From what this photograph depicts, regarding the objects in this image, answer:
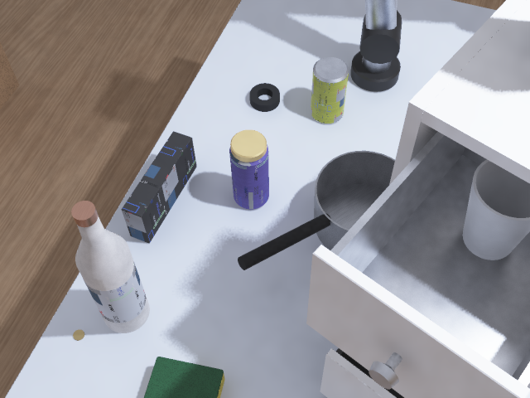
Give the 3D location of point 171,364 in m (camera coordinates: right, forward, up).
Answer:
(-0.141, 1.019, -0.249)

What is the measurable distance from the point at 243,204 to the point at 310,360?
302 mm

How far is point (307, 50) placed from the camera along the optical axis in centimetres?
144.5

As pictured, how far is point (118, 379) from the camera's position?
1.04m

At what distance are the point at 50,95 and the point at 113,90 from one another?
0.710 ft

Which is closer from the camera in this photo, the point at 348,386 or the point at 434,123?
the point at 434,123

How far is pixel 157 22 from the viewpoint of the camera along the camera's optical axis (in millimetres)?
2539

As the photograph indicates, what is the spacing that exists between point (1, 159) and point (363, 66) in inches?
52.66

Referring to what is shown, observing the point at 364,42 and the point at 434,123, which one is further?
the point at 364,42

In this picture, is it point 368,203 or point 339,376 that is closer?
point 339,376

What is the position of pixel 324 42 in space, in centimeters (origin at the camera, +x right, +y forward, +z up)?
(12.8, 145.8, 33.6)

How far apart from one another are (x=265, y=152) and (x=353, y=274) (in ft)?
1.83

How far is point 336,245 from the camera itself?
24.52 inches

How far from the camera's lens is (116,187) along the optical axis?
2.11m

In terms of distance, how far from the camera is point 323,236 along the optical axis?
1.15 metres

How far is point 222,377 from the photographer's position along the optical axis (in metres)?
1.01

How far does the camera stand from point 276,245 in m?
1.04
